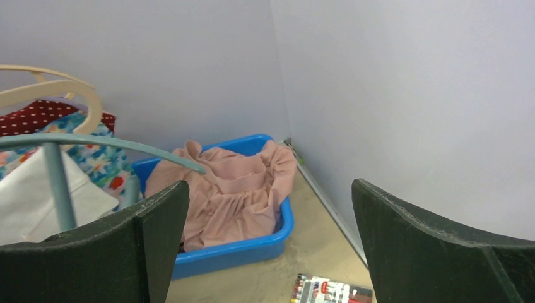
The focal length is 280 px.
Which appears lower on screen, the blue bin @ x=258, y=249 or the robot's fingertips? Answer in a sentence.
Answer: The blue bin @ x=258, y=249 is lower in the frame.
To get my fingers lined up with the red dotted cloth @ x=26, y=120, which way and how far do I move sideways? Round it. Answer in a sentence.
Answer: With respect to the gripper tips, the lateral displacement of the red dotted cloth is 0.36 metres to the left.
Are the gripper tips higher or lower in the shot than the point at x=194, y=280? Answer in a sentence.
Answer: In the shot, the gripper tips appear higher than the point at x=194, y=280.
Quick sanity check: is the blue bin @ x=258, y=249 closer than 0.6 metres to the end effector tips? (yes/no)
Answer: yes
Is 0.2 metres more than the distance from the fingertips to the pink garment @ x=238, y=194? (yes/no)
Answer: no
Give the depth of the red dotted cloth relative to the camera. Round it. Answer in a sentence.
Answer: Relative to the camera, the red dotted cloth sits at a depth of 0.40 metres.
